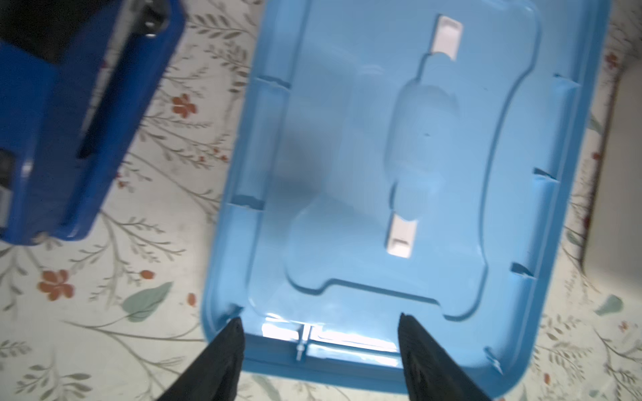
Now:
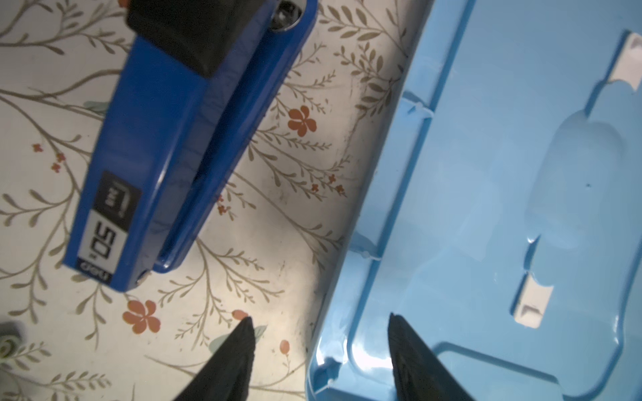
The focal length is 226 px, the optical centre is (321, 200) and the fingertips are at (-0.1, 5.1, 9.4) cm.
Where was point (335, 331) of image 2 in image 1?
[234, 280]
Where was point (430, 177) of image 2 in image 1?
[296, 140]
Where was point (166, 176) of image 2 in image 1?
[39, 142]
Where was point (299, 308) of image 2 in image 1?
[200, 263]
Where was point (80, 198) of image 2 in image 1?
out of view
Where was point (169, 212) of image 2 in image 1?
[65, 187]
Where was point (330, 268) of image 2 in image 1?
[219, 224]
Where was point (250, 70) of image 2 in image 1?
[129, 67]
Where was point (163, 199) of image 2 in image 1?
[43, 164]
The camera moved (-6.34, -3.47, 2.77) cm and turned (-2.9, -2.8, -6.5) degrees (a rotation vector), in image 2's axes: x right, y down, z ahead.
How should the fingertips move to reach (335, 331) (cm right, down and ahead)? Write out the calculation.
In image 1: (234, 280)
Lens distortion: small
Corrected for the turn = (234, 280) rotated by (2.9, 2.8, 6.5) degrees = (240, 257)
Shift in x = 240 - 335 = -95 px
Pixels from centre = 240 - 321 = -81 px
Depth = (focal length * move right - pixels from centre * move ahead) / shift = (226 * (-6.34) - (-81) * 2.77) / (-95) = (-1432.84 - (-224.37)) / (-95) = -1208.47 / (-95) = 12.7 cm
Right of the camera ≈ 0.8 cm
Down from the camera ≈ 6.9 cm
From the fingertips = (right, down, depth) - fingertips = (0.8, 6.9, 12.7) - (-0.1, 5.1, 9.4) = (0.9, 1.8, 3.3) cm
If I closed now, would that point be between the fingertips? no
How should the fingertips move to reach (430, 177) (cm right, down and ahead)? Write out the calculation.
In image 1: (296, 140)
Lens distortion: small
Corrected for the turn = (296, 140) rotated by (2.9, 2.8, 6.5) degrees = (314, 126)
Shift in x = 314 - 430 = -116 px
Pixels from centre = 314 - 321 = -7 px
Depth = (focal length * move right - pixels from centre * move ahead) / shift = (226 * (-6.34) - (-7) * 2.77) / (-116) = (-1432.84 - (-19.39)) / (-116) = -1413.45 / (-116) = 12.2 cm
Right of the camera = (x - centre x) * depth / focal length = (430 - 321) * 12.2 / 226 = 5.9 cm
Down from the camera = (y - centre y) * depth / focal length = (177 - 200) * 12.2 / 226 = -1.2 cm
From the fingertips = (right, down, depth) - fingertips = (5.9, -1.2, 12.2) - (-0.1, 5.1, 9.4) = (6.0, -6.3, 2.8) cm
If I closed now, would that point be between the fingertips? no
